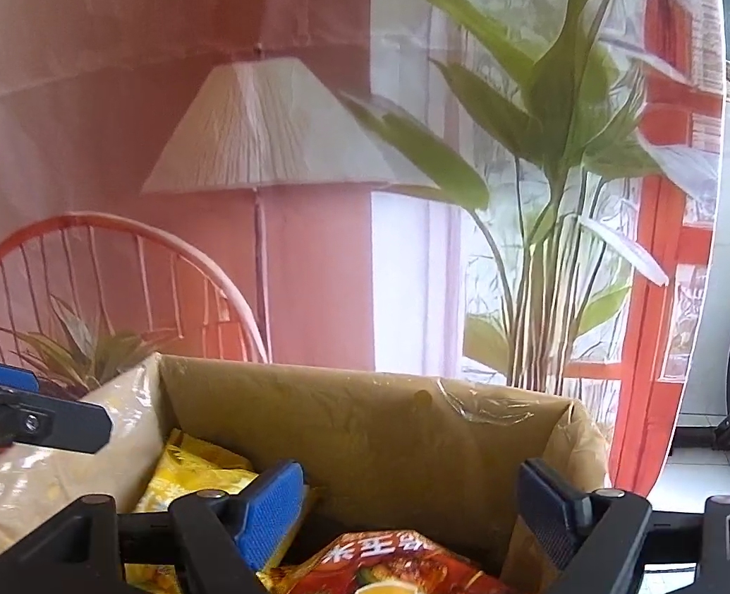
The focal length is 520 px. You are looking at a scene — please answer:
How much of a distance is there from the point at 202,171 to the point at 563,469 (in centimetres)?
40.2

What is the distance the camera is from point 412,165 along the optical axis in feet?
1.581

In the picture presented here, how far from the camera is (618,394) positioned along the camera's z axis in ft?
1.815

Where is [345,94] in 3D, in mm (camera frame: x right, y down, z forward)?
(-20, -184, 457)

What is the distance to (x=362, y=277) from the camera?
0.517 metres

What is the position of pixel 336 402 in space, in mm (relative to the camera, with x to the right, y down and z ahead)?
(-18, 65, 322)

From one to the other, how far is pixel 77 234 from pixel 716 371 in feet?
5.408

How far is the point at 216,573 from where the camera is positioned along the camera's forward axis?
65 millimetres

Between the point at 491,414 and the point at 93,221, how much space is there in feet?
1.401

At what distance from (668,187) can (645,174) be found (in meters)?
0.034

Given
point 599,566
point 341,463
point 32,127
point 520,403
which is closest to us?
point 599,566

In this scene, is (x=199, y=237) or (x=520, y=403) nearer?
(x=520, y=403)

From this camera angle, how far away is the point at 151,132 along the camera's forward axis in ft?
1.512

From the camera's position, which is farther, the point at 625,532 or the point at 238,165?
the point at 238,165

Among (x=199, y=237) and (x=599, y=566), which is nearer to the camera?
(x=599, y=566)

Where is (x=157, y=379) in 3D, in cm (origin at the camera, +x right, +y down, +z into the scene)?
(-15.1, 5.7, 35.9)

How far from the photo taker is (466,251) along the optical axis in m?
0.512

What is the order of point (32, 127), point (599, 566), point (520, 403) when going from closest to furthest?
point (599, 566) → point (520, 403) → point (32, 127)

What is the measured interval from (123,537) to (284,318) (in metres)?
0.450

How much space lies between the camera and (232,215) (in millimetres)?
492

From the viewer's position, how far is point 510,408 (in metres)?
0.284

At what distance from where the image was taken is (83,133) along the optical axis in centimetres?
45.7

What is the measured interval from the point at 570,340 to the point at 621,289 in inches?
3.13
